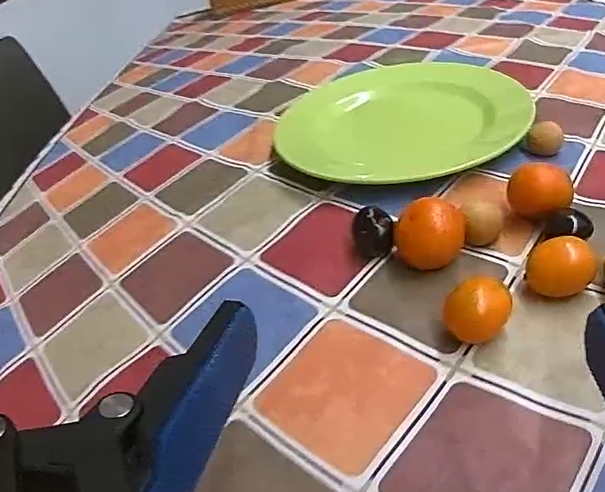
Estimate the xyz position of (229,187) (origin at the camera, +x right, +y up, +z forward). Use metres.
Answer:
(-0.060, 0.046, 0.397)

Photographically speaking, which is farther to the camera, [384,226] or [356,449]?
[384,226]

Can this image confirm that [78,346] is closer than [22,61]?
Yes

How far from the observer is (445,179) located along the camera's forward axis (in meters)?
0.331

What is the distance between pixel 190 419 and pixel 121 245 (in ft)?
1.007

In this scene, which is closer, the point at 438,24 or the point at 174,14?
the point at 438,24

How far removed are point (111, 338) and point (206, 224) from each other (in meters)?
0.115

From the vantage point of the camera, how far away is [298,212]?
34.6 cm

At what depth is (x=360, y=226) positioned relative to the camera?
284 millimetres

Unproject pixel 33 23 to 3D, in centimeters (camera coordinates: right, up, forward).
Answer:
(-86.4, 61.3, 122.0)

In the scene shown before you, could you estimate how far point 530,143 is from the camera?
0.323 meters

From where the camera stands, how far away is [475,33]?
581 mm

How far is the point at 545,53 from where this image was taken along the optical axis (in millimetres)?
480

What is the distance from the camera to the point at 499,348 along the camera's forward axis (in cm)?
21.8

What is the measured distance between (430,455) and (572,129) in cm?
29.3

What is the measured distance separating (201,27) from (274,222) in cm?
81.2

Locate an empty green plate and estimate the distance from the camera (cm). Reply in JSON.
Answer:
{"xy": [402, 118], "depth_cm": 41.0}

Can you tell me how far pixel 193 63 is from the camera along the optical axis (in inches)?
29.04
